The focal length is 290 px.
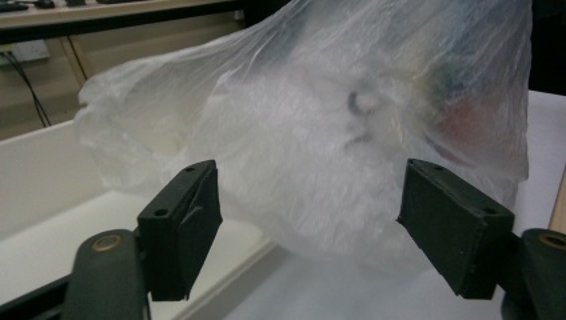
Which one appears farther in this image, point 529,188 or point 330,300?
point 529,188

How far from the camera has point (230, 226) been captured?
10.39 inches

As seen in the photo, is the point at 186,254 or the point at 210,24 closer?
the point at 186,254

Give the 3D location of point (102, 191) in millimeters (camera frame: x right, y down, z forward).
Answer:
(-192, 33, 305)

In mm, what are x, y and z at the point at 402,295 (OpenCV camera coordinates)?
(87, 99, 210)

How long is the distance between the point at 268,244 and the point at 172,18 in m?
1.189

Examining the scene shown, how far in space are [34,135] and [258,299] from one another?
0.240 m

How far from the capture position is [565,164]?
1.069ft

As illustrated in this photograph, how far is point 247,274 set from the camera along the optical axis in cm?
22.7

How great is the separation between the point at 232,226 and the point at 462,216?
0.221 m

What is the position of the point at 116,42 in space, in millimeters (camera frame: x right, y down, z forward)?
(-778, -553, 1344)

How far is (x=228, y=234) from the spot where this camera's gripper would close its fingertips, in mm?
164

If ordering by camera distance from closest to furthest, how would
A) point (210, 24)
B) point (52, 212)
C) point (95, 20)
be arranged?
point (52, 212) < point (95, 20) < point (210, 24)

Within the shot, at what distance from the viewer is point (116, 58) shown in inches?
53.75

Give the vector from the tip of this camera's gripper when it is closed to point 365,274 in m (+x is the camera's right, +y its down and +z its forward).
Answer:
(0.054, 0.081, 0.111)

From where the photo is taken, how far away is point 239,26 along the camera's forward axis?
182.4cm

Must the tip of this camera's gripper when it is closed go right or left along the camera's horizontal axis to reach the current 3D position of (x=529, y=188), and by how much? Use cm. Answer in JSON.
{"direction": "right", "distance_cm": 24.5}

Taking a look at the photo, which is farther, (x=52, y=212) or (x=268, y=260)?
(x=52, y=212)

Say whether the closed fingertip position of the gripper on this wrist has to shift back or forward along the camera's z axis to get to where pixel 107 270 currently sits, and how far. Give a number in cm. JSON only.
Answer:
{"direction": "back", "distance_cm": 5.7}

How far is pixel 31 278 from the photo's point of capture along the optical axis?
8.85 inches

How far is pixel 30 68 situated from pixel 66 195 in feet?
3.969

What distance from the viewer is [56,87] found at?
3.965 feet

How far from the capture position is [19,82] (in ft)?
3.647

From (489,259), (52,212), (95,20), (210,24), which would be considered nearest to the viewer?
(489,259)

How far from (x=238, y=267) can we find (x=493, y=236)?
0.167 m

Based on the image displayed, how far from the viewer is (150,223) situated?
0.221 feet
